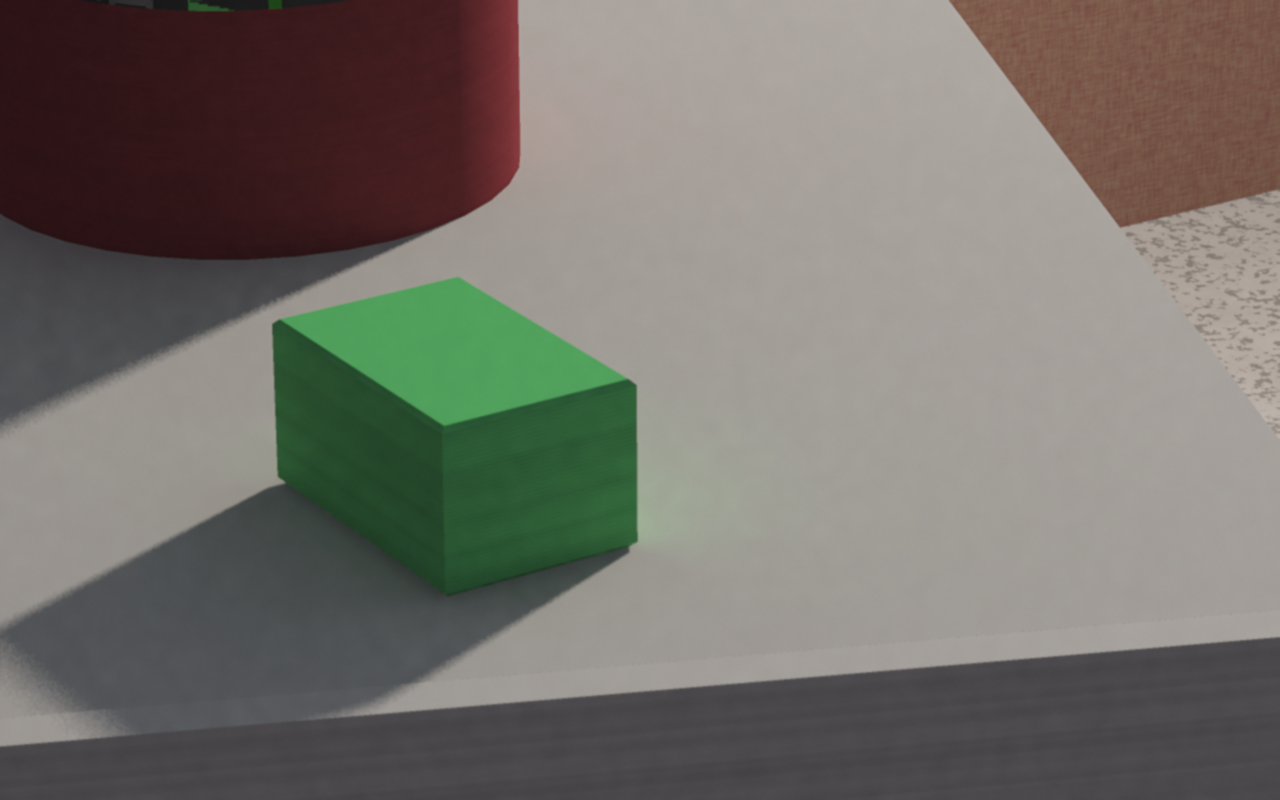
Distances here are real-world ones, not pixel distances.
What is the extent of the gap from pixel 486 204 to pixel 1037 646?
177 mm

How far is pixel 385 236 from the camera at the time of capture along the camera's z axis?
76.1cm

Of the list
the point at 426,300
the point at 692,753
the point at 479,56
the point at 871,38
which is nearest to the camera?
the point at 692,753

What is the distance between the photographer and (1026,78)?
4547 millimetres

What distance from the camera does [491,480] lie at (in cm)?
64.1

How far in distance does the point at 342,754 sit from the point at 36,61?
17.8 cm

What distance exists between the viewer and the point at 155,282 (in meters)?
0.75

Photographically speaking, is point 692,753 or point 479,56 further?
point 479,56

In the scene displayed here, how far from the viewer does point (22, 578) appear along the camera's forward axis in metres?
0.65

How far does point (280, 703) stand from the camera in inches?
24.20

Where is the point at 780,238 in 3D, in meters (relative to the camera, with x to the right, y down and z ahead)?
(0.022, -0.025, 0.762)

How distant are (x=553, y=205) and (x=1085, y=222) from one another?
0.08m

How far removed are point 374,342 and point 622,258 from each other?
101 millimetres

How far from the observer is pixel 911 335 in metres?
0.73

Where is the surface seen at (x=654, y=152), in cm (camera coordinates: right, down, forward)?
(0.2, -4.0, 79.7)

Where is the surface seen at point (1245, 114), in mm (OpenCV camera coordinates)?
(576, -272, 4706)

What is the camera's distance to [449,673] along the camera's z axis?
0.62 metres

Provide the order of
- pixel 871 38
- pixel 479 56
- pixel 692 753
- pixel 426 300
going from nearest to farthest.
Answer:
1. pixel 692 753
2. pixel 426 300
3. pixel 479 56
4. pixel 871 38

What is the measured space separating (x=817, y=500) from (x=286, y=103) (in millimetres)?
122

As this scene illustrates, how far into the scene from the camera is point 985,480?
0.68 meters

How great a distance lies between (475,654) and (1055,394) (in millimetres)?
116

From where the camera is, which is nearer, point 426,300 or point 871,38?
point 426,300
